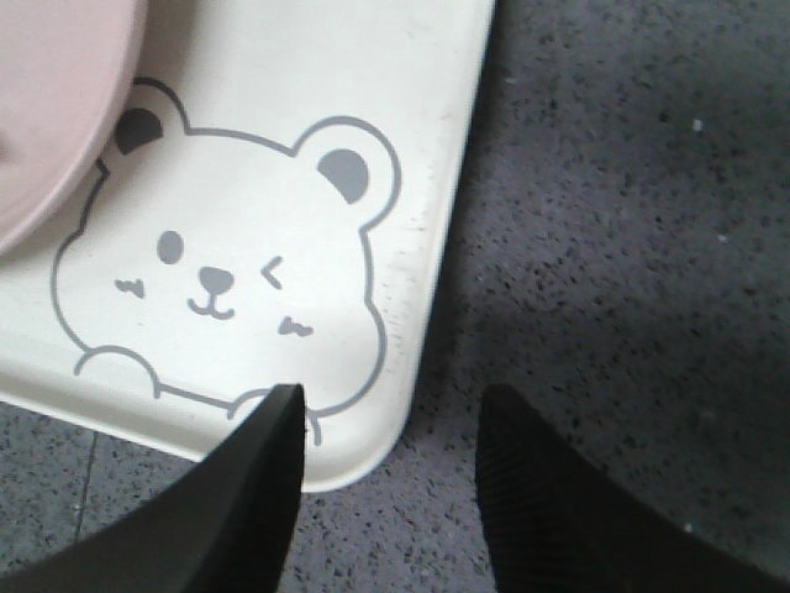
Which image direction, left or right, takes a centred tool away from the tray at (248, 243)?
=> Right
If the pink plate at (69, 52) were pushed to the right in the image, would it end up nearer the photo's centre?
=> Yes
